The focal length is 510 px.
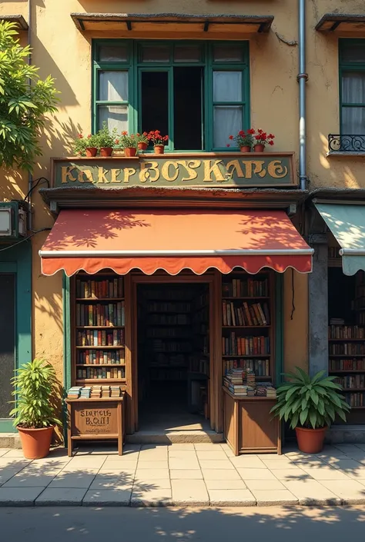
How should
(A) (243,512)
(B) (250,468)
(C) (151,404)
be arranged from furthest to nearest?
(C) (151,404), (B) (250,468), (A) (243,512)

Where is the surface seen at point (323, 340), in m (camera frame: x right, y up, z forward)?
(2.41, -1.19, 8.75)

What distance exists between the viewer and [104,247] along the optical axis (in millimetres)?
7258

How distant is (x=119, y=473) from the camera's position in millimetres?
7051

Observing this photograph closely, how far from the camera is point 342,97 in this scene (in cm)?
916

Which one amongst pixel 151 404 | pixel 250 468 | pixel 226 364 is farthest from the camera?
pixel 151 404

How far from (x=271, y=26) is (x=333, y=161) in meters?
2.62

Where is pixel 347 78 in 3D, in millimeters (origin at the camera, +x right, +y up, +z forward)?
(2992, 3502, 9227)

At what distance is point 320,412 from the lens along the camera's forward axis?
7711 mm

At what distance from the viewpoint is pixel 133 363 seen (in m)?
8.70

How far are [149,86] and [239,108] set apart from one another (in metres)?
1.84

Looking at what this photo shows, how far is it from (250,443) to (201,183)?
428 centimetres

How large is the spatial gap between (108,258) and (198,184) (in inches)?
91.8

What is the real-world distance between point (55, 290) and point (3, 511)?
146 inches

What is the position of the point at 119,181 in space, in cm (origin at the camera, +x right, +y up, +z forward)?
(-104, 149, 847)

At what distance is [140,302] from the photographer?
40.0 ft

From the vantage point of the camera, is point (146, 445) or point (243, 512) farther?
point (146, 445)

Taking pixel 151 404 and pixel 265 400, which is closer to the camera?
pixel 265 400

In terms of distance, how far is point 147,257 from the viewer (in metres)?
7.04

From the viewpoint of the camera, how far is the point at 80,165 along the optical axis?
27.9ft

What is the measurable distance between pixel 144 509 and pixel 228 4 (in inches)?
321

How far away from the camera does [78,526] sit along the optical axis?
544cm
